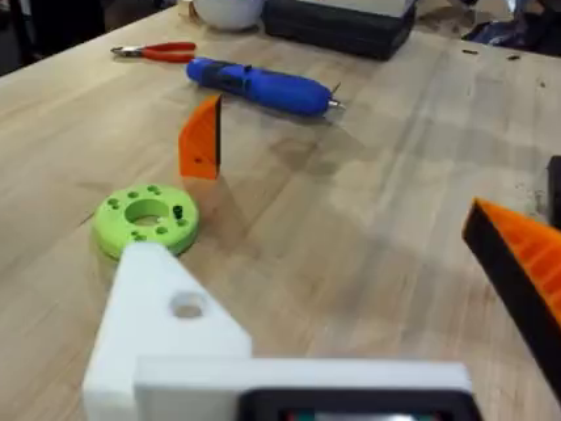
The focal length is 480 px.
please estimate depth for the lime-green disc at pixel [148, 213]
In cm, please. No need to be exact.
Roughly 43cm.
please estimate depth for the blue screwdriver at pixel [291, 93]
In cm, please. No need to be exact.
Roughly 59cm.
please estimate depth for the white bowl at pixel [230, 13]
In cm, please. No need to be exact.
Roughly 82cm.
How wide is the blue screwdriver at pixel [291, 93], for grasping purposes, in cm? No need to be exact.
Roughly 4cm.
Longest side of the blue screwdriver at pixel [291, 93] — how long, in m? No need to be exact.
Roughly 0.22m.
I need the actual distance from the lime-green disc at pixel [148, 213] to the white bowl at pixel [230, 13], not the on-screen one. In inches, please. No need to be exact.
Roughly 20in.
